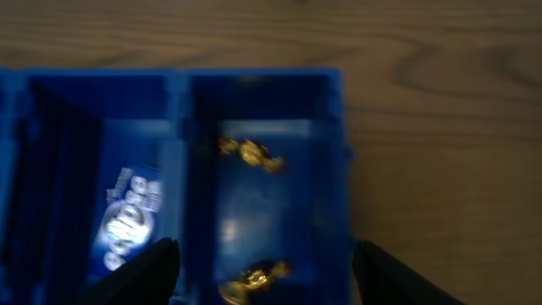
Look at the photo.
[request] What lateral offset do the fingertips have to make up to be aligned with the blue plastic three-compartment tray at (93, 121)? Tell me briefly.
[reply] Best guess: 15.2 cm to the left.
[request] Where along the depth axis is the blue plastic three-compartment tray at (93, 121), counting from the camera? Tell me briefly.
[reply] Around 23.3 cm.
